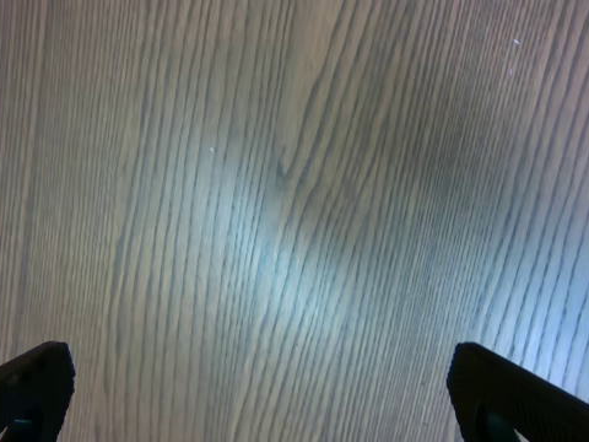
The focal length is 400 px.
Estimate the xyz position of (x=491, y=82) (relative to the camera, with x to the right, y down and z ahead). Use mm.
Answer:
(135, -95, 287)

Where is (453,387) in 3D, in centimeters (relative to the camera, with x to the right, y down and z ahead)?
(3.8, 4.0, 9.9)

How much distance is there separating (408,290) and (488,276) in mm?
58

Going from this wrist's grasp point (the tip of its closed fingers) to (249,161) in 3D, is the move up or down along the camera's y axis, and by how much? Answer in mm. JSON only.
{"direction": "up", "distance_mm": 80}

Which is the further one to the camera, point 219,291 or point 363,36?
point 219,291

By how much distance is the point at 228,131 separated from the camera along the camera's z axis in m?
0.298

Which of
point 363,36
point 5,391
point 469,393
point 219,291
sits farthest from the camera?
point 219,291

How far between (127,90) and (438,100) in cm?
23.1

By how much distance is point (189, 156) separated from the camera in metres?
0.301

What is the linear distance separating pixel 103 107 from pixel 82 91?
21mm

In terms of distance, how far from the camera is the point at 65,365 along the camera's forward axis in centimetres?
8.9

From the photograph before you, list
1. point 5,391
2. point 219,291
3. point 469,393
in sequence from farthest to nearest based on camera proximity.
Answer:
point 219,291, point 469,393, point 5,391

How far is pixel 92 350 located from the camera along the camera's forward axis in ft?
1.062

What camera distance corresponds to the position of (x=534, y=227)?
11.71 inches

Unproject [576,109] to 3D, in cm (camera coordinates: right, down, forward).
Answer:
(18.9, -7.5, 28.7)

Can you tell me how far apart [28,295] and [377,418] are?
0.307m

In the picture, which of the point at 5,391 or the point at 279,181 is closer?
the point at 5,391

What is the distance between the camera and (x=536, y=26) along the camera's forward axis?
0.282 m

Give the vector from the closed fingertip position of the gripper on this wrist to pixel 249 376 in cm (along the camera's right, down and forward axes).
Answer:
(-2.7, 9.1, 22.6)

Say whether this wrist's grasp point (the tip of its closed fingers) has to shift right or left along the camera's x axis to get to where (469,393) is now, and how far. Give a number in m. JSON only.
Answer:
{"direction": "right", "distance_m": 0.048}

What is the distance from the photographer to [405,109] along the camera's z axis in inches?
11.46

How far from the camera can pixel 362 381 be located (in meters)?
0.317

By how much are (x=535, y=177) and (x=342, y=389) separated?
8.26 inches

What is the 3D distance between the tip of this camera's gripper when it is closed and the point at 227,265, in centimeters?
22.0

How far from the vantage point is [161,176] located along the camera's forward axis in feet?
0.997

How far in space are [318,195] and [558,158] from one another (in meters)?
0.166

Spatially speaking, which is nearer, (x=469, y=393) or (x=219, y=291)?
(x=469, y=393)
